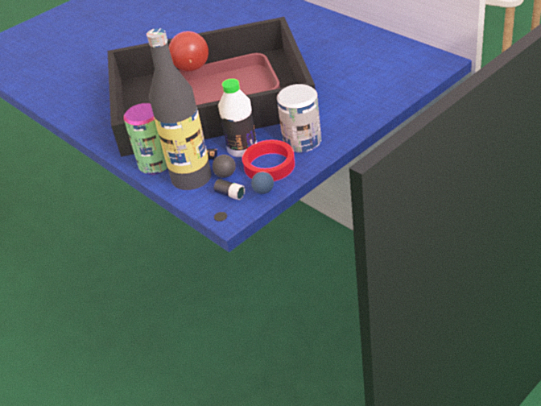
Q1. What's the distance to the battery at (229,188) from the camera position in centimetres?
A1. 135

Q2. So which is further, pixel (14,348) or pixel (295,112)?
A2. pixel (14,348)

Q3. Need depth of the ball at (262,183) from the camera. (in centimetres)
A3. 133

